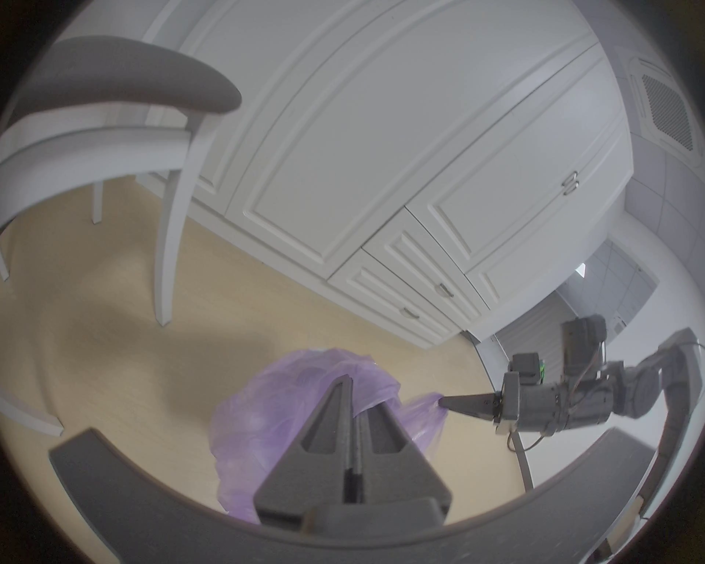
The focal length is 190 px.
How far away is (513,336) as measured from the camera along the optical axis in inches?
198.71

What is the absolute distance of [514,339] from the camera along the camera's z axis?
495.9 centimetres

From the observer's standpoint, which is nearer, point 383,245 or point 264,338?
point 264,338

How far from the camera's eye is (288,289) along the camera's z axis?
645 mm

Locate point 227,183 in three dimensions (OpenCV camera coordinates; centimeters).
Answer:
(-34.7, -27.8, 43.3)

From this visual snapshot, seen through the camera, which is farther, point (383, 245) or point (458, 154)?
point (383, 245)

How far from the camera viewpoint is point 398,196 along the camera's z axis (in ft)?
1.623

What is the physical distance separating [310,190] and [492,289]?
2.824 ft

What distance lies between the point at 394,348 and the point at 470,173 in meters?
0.771

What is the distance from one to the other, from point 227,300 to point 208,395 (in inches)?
9.73

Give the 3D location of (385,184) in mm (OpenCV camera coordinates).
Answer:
(88, -265, 471)

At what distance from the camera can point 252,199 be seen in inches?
18.70

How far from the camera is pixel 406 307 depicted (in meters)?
0.801

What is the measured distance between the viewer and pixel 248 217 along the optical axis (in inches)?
19.91

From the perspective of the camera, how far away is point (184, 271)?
0.398 metres

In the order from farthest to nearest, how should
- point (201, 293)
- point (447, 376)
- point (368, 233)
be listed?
point (447, 376)
point (368, 233)
point (201, 293)

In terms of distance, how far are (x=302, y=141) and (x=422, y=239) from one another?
0.445 m

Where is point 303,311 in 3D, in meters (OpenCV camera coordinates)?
(-0.166, 0.095, 0.631)

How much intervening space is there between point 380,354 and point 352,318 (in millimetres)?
195

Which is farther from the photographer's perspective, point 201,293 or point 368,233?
point 368,233

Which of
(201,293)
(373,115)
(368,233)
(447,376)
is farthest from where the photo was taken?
(447,376)

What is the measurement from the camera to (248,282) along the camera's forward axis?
54.0cm

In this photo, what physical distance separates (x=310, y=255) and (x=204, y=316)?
0.359m
